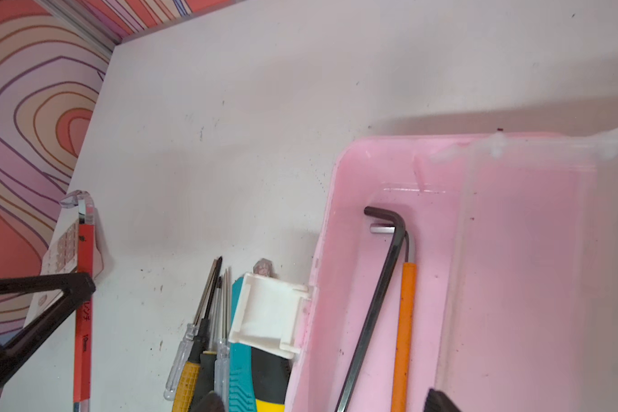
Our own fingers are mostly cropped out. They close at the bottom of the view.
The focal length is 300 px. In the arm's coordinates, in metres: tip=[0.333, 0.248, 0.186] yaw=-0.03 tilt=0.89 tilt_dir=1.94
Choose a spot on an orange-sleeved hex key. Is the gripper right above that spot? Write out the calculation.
Orange-sleeved hex key: pixel (400, 365)
Spot straight below the gripper: (407, 370)
Error right in the image ≈ -0.005 m
Error up in the image ≈ 0.004 m
Image right, in the arm's axes = (cos(yaw), sin(yaw)) = (cos(-0.03), sin(-0.03)) = (1.000, -0.030)
Image up, in the arm's axes = (-sin(yaw), cos(yaw)) = (0.030, 1.000)
Move = error right · image right + error up · image up = -0.005 · (1.000, -0.030) + 0.004 · (0.030, 1.000) = (-0.005, 0.004) m
New position = tip + move = (0.333, 0.248) + (-0.005, 0.004) = (0.328, 0.252) m
Length of the move = √((-0.005)² + 0.004²) = 0.006 m
Lined up (within 0.02 m)? 0.006 < 0.02, so yes
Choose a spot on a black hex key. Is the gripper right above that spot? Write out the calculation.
Black hex key: pixel (367, 323)
Spot straight below the gripper: (407, 370)
Error right in the image ≈ -0.029 m
Error up in the image ≈ 0.034 m
Image right, in the arm's axes = (cos(yaw), sin(yaw)) = (cos(-0.03), sin(-0.03)) = (1.000, -0.030)
Image up, in the arm's axes = (-sin(yaw), cos(yaw)) = (0.030, 1.000)
Move = error right · image right + error up · image up = -0.029 · (1.000, -0.030) + 0.034 · (0.030, 1.000) = (-0.028, 0.035) m
New position = tip + move = (0.333, 0.248) + (-0.028, 0.035) = (0.305, 0.283) m
Length of the move = √((-0.028)² + 0.035²) = 0.045 m
Lined up (within 0.02 m)? 0.045 ≥ 0.02, so no
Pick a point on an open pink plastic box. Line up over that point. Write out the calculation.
Open pink plastic box: pixel (341, 176)
Spot straight below the gripper: (407, 370)
Error right in the image ≈ -0.026 m
Error up in the image ≈ 0.132 m
Image right, in the arm's axes = (cos(yaw), sin(yaw)) = (cos(-0.03), sin(-0.03)) = (1.000, -0.030)
Image up, in the arm's axes = (-sin(yaw), cos(yaw)) = (0.030, 1.000)
Move = error right · image right + error up · image up = -0.026 · (1.000, -0.030) + 0.132 · (0.030, 1.000) = (-0.022, 0.133) m
New position = tip + move = (0.333, 0.248) + (-0.022, 0.133) = (0.311, 0.381) m
Length of the move = √((-0.022)² + 0.133²) = 0.135 m
Lined up before moving (within 0.02 m)? 0.135 ≥ 0.02, so no
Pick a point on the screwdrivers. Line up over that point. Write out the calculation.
Screwdrivers: pixel (188, 378)
Spot straight below the gripper: (407, 370)
Error right in the image ≈ -0.218 m
Error up in the image ≈ -0.011 m
Image right, in the arm's axes = (cos(yaw), sin(yaw)) = (cos(-0.03), sin(-0.03)) = (1.000, -0.030)
Image up, in the arm's axes = (-sin(yaw), cos(yaw)) = (0.030, 1.000)
Move = error right · image right + error up · image up = -0.218 · (1.000, -0.030) + (-0.011) · (0.030, 1.000) = (-0.218, -0.004) m
New position = tip + move = (0.333, 0.248) + (-0.218, -0.004) = (0.115, 0.244) m
Length of the move = √((-0.218)² + (-0.004)²) = 0.218 m
Lined up before moving (within 0.02 m)? 0.218 ≥ 0.02, so no
